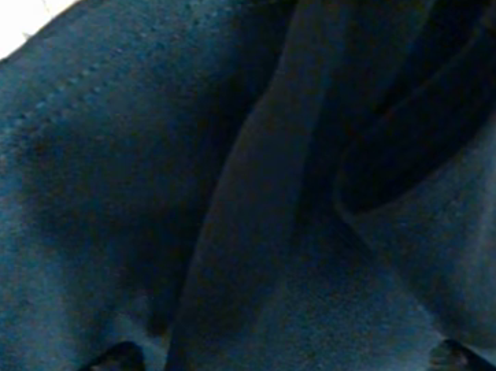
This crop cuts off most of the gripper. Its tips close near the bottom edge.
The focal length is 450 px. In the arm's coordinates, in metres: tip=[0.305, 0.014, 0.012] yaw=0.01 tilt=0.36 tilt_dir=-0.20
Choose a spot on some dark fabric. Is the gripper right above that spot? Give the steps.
Dark fabric: at (302, 91)
Going straight down, the gripper lands at: (257, 304)
Offset right in the image ~ 0.009 m
Offset up in the image ~ 0.054 m
Image right, in the arm's axes = (cos(yaw), sin(yaw)) = (cos(0.01), sin(0.01)) = (1.000, 0.010)
Image up, in the arm's axes = (-sin(yaw), cos(yaw)) = (-0.010, 1.000)
Move = offset right * image right + offset up * image up = 0.009 * (1.000, 0.010) + 0.054 * (-0.010, 1.000) = (0.008, 0.054) m
Goal = tip + move = (0.305, 0.014) + (0.008, 0.054) = (0.313, 0.068) m
Distance to move = sqrt(0.008**2 + 0.054**2) = 0.055 m
Lined up (within 0.02 m)? 0.055 >= 0.02, so no
